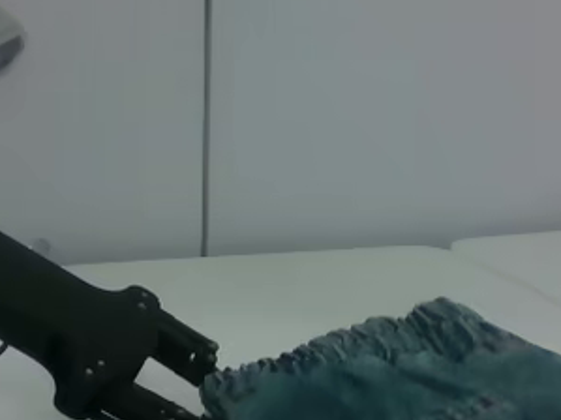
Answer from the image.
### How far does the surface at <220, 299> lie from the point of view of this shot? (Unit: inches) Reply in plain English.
I'd say 30.0 inches.

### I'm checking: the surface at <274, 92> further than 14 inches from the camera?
Yep.

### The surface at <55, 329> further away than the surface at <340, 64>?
Nope.

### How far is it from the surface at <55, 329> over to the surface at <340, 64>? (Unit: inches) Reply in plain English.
Straight line: 16.6 inches.

